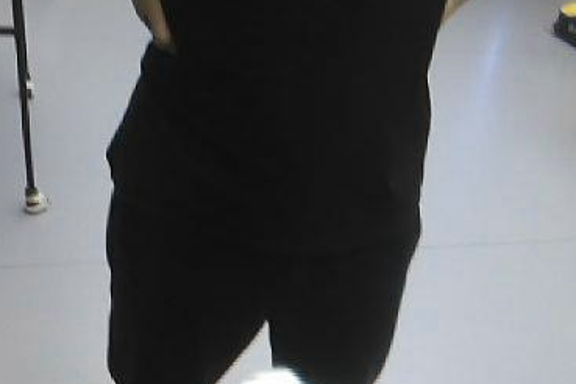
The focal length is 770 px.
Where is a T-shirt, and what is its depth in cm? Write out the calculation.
Position in the image: (277, 136)
Endpoints: (142, 58), (429, 99)
Size in pixels = √((429 - 142)² + (99 - 58)²) = 290 px
True size ≈ 33.3 cm
Distance from the camera = focal length · true size / size in pixels = 770 · 33.3 / 290 = 88.4 cm
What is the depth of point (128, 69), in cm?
393.9
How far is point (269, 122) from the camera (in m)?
0.830
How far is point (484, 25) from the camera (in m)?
4.814
